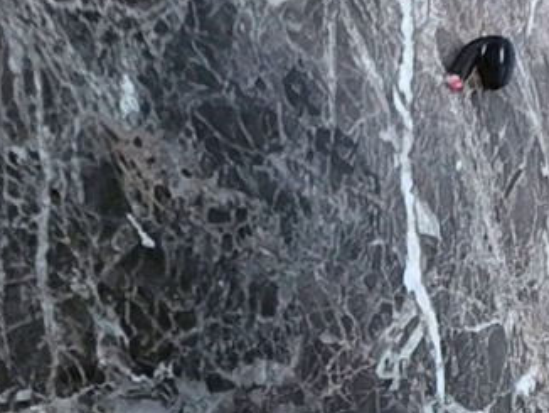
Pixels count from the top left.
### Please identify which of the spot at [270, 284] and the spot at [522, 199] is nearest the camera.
the spot at [270, 284]

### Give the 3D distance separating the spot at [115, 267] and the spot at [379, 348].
74 mm

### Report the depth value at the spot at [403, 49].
168 mm

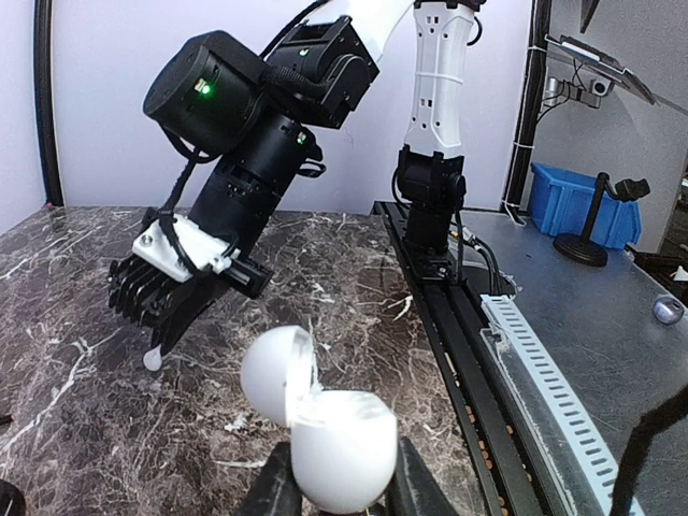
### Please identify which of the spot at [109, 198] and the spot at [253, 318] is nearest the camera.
the spot at [253, 318]

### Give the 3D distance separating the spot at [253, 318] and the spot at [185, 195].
438 mm

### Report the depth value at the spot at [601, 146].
838 mm

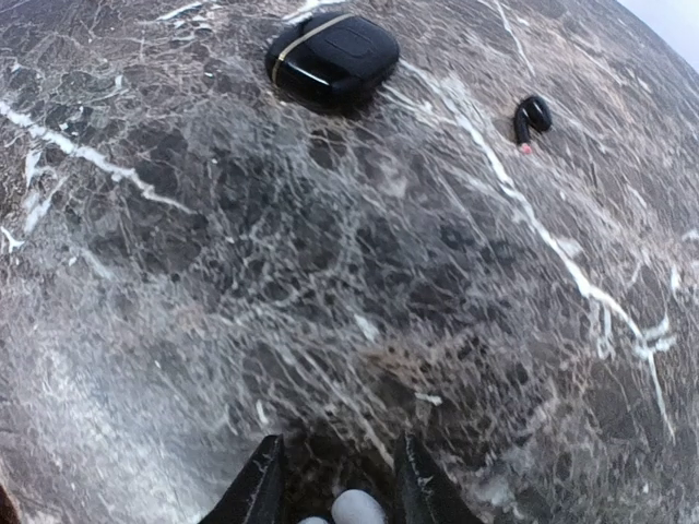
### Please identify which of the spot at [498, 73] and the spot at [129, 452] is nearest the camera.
the spot at [129, 452]

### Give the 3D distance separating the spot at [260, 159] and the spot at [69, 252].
79 mm

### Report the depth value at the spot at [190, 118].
135 mm

